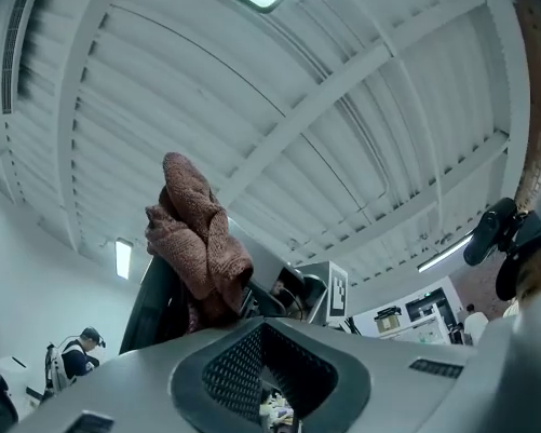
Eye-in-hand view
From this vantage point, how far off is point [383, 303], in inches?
The camera is 104.9 in from point [383, 303].

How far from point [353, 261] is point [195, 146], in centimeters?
Roughly 249.1 cm in a straight line.

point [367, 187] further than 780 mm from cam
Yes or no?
Yes

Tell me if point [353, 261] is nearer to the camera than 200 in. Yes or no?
Yes

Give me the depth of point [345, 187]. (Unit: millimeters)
1413 mm or so.

